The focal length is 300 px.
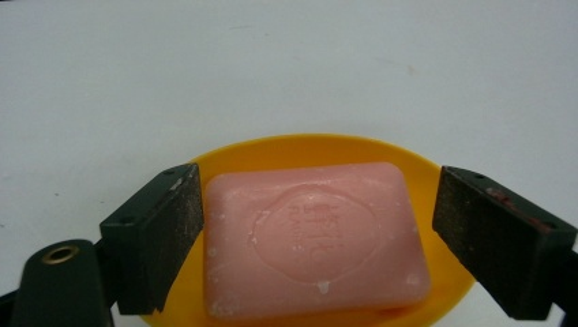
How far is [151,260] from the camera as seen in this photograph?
6.5 cm

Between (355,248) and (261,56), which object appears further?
(261,56)

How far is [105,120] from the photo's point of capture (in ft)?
0.58

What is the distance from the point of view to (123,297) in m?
0.07

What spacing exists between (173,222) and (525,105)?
0.24 meters

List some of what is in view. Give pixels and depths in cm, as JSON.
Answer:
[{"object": "dish", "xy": [300, 146], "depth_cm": 11.8}, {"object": "pink soap bar", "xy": [314, 239], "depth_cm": 10.0}]

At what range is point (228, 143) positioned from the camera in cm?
17.7

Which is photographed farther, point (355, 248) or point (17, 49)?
point (17, 49)

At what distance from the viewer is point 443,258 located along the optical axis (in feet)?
0.31

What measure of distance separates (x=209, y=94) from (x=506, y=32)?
247mm

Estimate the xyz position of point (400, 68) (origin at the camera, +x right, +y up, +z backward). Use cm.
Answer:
(8.1, 6.9, -21.5)

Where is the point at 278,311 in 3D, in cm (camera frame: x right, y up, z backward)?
(-0.3, -4.6, -9.2)

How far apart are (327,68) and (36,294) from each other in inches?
7.70

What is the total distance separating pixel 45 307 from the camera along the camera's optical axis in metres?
0.05

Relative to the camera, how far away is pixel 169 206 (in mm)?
72

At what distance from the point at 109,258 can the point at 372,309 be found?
7.9 centimetres

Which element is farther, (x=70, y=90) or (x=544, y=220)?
(x=70, y=90)

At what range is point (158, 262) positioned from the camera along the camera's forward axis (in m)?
0.07
